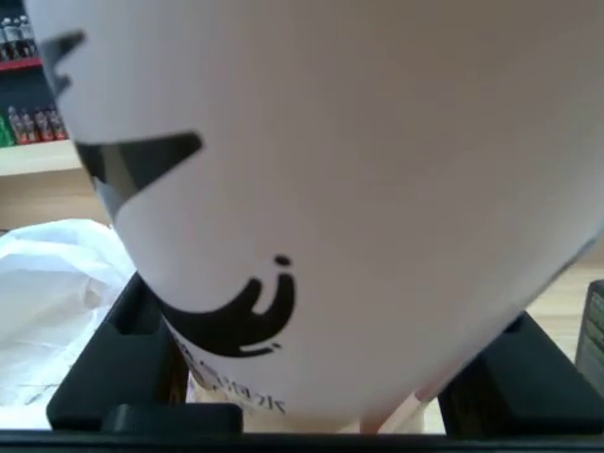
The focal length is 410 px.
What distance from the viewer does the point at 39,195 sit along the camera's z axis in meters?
0.659

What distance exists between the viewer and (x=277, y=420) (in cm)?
7.6

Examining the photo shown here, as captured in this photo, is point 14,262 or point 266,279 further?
point 14,262

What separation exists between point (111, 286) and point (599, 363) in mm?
484

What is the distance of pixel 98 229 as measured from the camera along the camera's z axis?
1.609ft

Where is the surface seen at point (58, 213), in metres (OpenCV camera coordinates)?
(-0.414, -0.023, 0.670)

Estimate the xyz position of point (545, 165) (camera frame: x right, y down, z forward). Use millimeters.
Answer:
(26, -7, 46)

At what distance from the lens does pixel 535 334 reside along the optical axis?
3.34 inches

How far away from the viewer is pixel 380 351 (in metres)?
0.063

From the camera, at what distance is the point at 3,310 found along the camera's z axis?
17.87 inches

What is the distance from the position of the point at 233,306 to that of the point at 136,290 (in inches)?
1.64

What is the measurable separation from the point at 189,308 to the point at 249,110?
1.35 inches

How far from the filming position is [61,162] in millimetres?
536

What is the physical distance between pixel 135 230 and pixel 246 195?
2.0 centimetres

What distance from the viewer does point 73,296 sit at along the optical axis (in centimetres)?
50.3

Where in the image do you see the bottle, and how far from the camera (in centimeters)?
(376, 189), 4.6 centimeters

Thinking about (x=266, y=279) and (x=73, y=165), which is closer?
(x=266, y=279)
